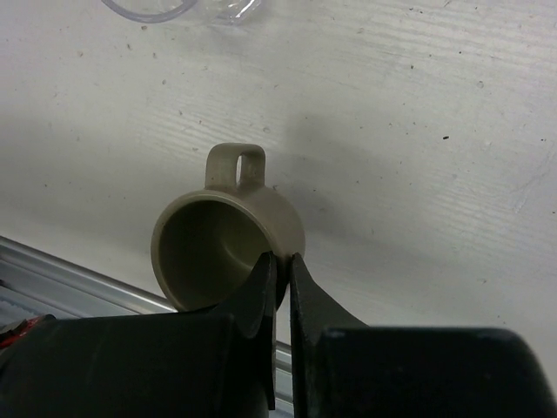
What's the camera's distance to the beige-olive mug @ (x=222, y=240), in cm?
That's 17.5 centimetres.

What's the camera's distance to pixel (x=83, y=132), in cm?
That's 23.4 centimetres.

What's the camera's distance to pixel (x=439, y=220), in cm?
That's 19.5 centimetres.

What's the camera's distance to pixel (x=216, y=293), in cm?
That's 16.5 centimetres.

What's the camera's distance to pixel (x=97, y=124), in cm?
That's 22.9 centimetres.

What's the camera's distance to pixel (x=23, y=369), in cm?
That's 3.1 centimetres.

